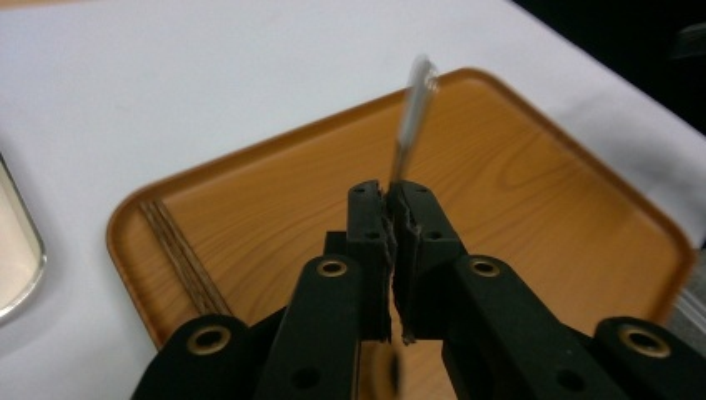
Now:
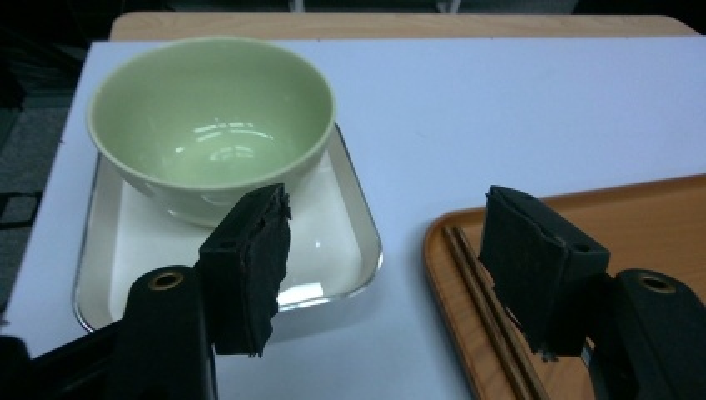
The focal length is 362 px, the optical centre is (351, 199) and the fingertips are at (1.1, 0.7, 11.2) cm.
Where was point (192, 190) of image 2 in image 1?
out of view
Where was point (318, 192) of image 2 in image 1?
out of view
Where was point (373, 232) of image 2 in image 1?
[32, 231]
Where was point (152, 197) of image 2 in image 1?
out of view
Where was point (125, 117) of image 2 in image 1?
out of view
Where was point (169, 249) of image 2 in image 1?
out of view
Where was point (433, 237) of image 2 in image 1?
[127, 217]
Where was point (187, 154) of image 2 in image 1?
out of view
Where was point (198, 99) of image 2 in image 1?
out of view
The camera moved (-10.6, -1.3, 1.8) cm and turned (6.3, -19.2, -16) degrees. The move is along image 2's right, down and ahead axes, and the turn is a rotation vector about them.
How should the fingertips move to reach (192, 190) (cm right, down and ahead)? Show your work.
Same point in image 1: out of view, so can't triangulate
Estimated depth ≈ 15.0 cm
Right of the camera = (x − centre x) × depth / focal length = (192 − 351) × 15.0 / 362 = -6.6 cm
Down from the camera = (y − centre y) × depth / focal length = (190 − 199) × 15.0 / 362 = -0.4 cm
Offset = (right, down, depth) − fingertips = (-6.6, -0.4, 15.0) − (1.1, 0.7, 11.2) = (-7.7, -1.1, 3.8) cm
Would closing now pinch that exact spot? no
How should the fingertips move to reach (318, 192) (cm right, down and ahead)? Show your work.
Same point in image 1: out of view, so can't triangulate
Estimated depth ≈ 23.7 cm
Right of the camera = (x − centre x) × depth / focal length = (318 − 351) × 23.7 / 362 = -2.2 cm
Down from the camera = (y − centre y) × depth / focal length = (192 − 199) × 23.7 / 362 = -0.5 cm
Offset = (right, down, depth) − fingertips = (-2.2, -0.5, 23.7) − (1.1, 0.7, 11.2) = (-3.3, -1.2, 12.5) cm
Would closing now pinch that exact spot? no
